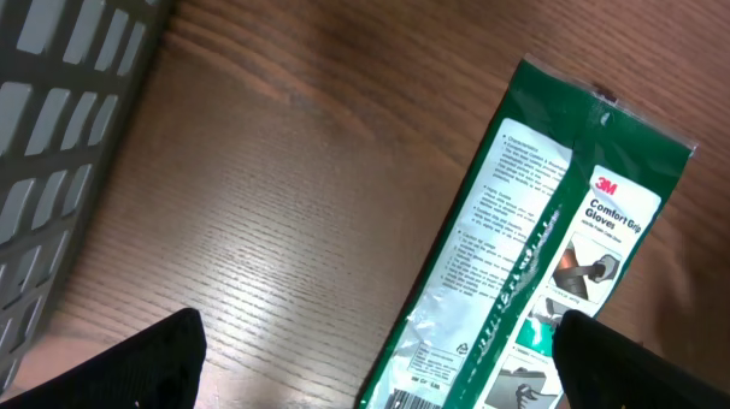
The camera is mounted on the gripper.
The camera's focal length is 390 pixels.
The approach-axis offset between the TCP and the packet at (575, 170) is 165 mm.
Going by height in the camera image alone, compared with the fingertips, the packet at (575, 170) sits higher.
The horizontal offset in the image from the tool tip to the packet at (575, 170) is 130 mm right.
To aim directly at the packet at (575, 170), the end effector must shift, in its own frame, down.
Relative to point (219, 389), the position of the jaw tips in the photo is higher.
